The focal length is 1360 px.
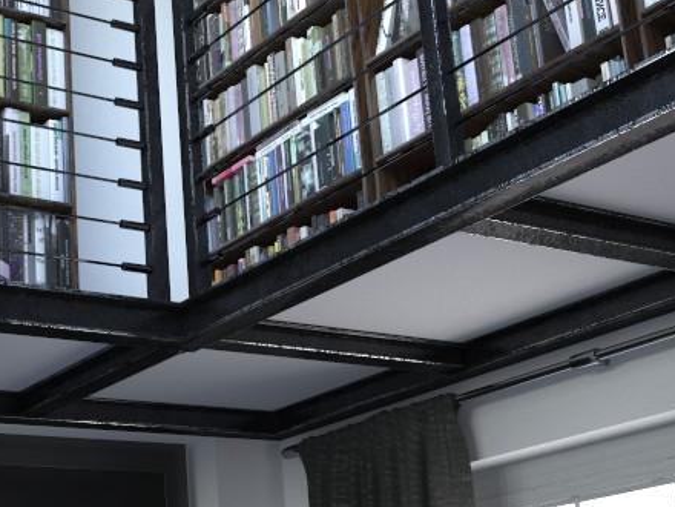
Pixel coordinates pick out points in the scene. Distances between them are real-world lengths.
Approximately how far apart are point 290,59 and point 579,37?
1148mm

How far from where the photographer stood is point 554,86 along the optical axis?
127 inches

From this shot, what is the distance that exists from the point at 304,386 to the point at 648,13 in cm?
152

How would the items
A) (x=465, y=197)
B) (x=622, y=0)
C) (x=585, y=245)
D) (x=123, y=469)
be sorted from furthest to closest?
(x=123, y=469) → (x=622, y=0) → (x=585, y=245) → (x=465, y=197)

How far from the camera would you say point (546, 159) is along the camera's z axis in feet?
7.54

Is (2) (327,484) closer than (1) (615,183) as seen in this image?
No

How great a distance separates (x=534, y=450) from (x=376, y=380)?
56cm

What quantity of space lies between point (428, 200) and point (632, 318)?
0.92 m

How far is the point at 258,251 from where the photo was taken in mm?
4126

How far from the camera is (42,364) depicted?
3484mm

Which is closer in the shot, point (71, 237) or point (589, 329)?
point (589, 329)

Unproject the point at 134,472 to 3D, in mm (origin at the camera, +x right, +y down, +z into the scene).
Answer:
(-624, 672, 4122)

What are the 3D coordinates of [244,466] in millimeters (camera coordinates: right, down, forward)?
(-292, 668, 4243)

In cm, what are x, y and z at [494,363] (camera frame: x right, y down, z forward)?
(40, 28, 355)

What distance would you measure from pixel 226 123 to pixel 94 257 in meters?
0.62

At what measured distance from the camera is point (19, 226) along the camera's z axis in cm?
370

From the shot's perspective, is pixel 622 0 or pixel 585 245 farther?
pixel 622 0

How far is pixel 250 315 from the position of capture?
2.93 m

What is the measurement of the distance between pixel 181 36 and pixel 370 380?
47.5 inches

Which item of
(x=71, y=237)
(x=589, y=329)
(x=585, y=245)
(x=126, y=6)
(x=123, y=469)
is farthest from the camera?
(x=126, y=6)

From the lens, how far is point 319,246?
2764 millimetres

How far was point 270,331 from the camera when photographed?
3288 mm

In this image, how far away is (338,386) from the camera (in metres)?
4.01
